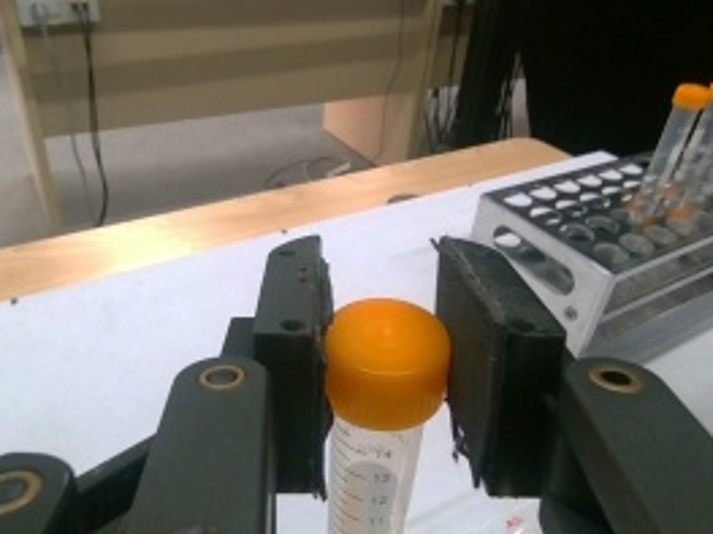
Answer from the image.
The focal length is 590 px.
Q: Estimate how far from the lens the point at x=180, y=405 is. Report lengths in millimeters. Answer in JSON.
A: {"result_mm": 65}
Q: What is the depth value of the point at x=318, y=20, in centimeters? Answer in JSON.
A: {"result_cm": 163.4}
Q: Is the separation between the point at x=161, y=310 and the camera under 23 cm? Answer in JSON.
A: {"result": false}
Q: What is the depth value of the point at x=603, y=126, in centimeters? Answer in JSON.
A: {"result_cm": 141.6}
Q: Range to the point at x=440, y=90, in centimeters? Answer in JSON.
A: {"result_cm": 195.9}
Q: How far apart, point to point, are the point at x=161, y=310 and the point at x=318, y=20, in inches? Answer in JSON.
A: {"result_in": 57.0}
